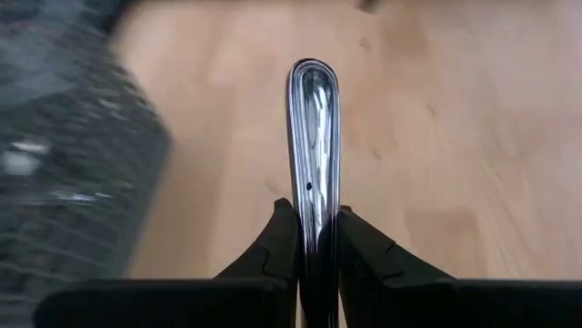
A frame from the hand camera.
Order pixel (62,25) and pixel (94,238) by distance to the camera: which is closest? The nearer one is pixel (62,25).
Order pixel (334,238) and pixel (145,190) by distance to the camera: which is closest? The nearer one is pixel (334,238).
How far apart, point to point, are pixel (334,238) and pixel (62,25)? No need to be exact. approx 17 centimeters
Give me the range from the camera to pixel (235,249). No need to be exact. 20 centimeters, roughly.
Is pixel (392,169) less than 50 centimeters from the camera? (Y/N) Y.
What's the range from the camera to pixel (561,111)? No need to be exact. About 23 centimeters from the camera.
